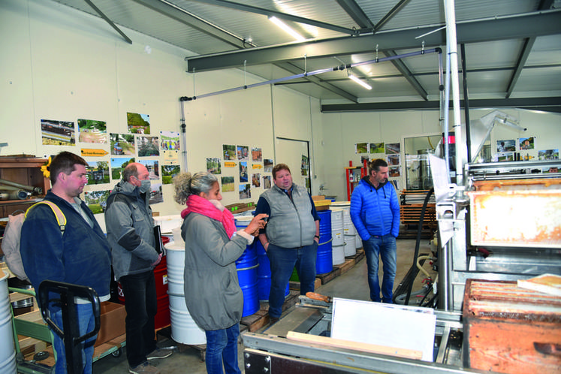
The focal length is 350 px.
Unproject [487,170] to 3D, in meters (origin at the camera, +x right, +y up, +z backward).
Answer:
(1.28, 0.10, -2.19)

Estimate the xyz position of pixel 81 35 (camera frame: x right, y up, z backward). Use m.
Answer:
(-2.60, 1.98, -4.62)

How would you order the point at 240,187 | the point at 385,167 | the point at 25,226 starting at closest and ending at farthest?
the point at 25,226 → the point at 385,167 → the point at 240,187

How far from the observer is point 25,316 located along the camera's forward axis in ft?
9.97

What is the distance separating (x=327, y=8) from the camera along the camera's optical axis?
5055 mm

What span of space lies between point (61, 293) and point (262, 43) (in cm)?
571

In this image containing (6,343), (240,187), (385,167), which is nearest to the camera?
(6,343)

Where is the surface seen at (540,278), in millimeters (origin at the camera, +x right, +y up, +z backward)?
(838, -294, -1140)

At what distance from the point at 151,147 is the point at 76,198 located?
3264mm

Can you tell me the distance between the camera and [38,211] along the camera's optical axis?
208 cm

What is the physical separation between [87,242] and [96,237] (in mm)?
95

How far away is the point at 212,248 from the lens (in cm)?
224

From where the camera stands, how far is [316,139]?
1130 centimetres

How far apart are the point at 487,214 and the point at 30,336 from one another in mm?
3426

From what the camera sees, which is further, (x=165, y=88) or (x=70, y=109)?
(x=165, y=88)

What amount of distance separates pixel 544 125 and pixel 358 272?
7.87 metres

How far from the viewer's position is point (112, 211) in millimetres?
2889

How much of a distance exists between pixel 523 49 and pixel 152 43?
21.4 feet

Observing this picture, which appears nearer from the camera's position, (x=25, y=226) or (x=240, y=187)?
(x=25, y=226)

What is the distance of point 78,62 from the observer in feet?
15.1

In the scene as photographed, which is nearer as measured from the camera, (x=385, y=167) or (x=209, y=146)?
(x=385, y=167)

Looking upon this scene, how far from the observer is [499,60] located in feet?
23.7

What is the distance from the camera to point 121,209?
9.48ft
